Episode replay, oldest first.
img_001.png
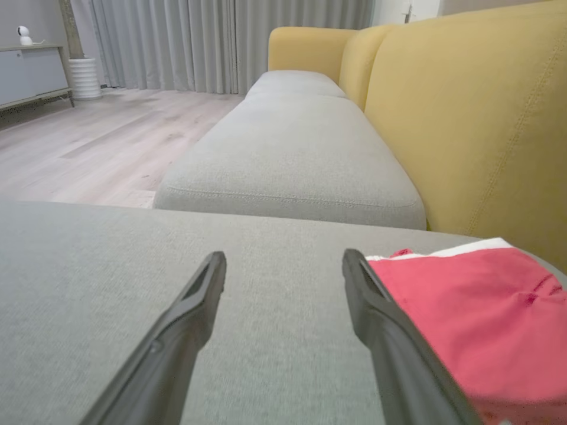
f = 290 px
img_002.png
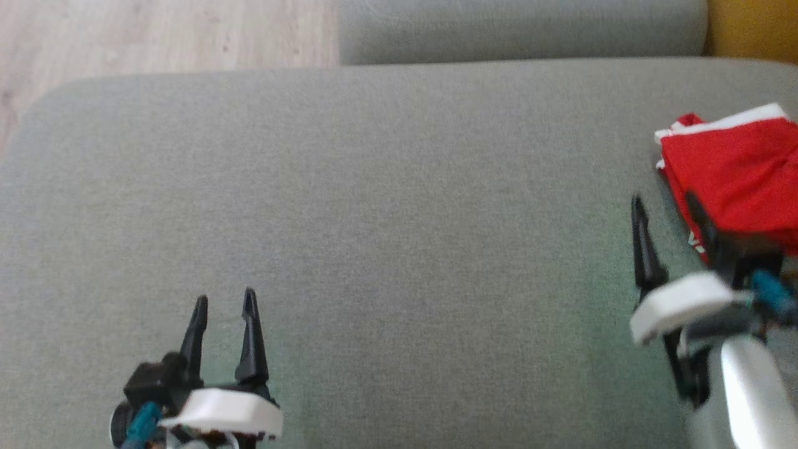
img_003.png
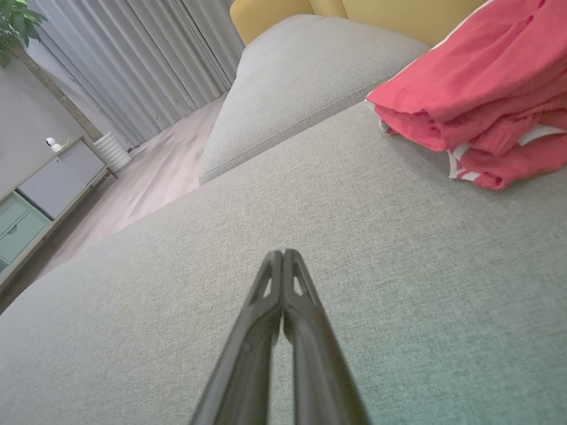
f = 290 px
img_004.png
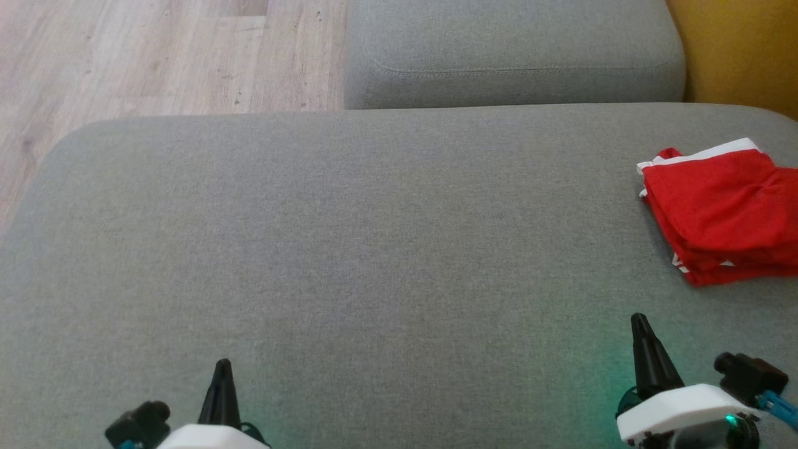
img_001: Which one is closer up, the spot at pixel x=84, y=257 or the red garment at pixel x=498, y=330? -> The red garment at pixel x=498, y=330.
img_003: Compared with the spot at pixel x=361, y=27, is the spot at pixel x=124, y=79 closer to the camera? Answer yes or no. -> No.
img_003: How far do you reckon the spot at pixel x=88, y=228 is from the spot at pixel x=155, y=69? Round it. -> 221 cm.
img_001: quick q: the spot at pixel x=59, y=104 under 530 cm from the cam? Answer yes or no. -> Yes.
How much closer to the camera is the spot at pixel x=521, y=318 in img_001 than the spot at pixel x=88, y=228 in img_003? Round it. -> 192 cm.
